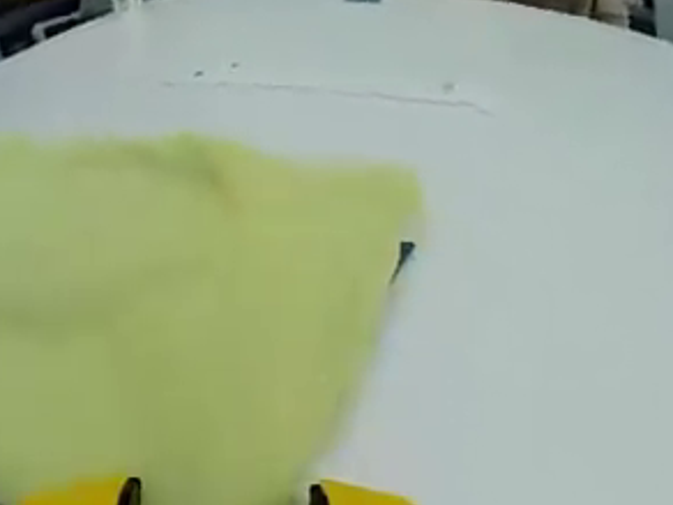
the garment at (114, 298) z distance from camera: 0.19 m
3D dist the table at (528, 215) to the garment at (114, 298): 0.21 m
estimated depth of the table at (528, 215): 0.25 m
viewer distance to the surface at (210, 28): 0.61 m
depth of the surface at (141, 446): 0.14 m
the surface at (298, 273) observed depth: 0.20 m
